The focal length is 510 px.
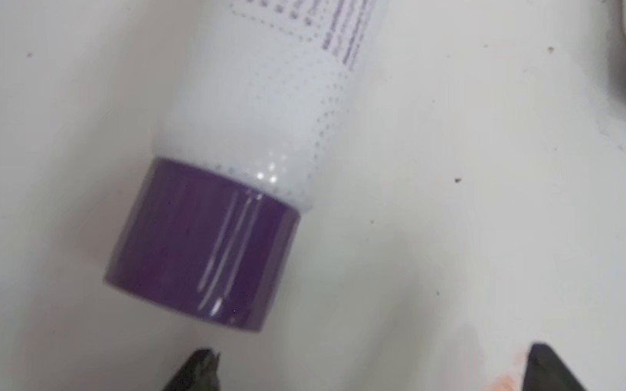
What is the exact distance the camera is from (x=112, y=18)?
10.4cm

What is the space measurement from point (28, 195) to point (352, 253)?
0.061m

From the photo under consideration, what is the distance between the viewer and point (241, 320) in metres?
0.094

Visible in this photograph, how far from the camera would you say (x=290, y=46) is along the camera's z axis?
9.3cm

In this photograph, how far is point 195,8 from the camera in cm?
10.7

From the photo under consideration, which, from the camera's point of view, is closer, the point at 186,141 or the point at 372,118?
the point at 186,141

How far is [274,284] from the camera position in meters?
0.098

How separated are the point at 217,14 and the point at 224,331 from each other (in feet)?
0.185

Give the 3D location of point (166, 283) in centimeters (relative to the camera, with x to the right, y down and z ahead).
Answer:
(-2.2, 1.2, 8.9)

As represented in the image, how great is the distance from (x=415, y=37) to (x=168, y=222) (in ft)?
0.217

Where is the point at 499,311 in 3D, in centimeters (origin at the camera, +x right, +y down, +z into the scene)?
(4.3, 2.4, 11.9)

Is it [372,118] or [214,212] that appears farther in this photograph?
[372,118]

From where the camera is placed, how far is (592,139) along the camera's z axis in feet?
0.411

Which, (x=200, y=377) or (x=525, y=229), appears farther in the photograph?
(x=525, y=229)

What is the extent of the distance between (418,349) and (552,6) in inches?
3.41

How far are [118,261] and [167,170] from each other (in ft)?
0.051

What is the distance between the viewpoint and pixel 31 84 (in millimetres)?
102

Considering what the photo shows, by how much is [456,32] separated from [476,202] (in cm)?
3.9

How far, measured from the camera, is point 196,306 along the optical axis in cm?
9.0

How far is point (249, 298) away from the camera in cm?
9.4

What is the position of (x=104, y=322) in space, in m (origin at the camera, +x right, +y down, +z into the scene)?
(-0.036, 0.020, 0.105)
